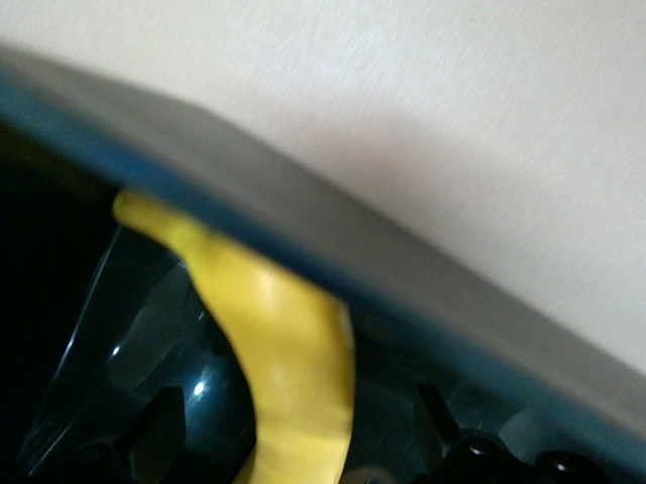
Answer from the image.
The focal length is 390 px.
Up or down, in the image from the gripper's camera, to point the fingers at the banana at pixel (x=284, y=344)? up
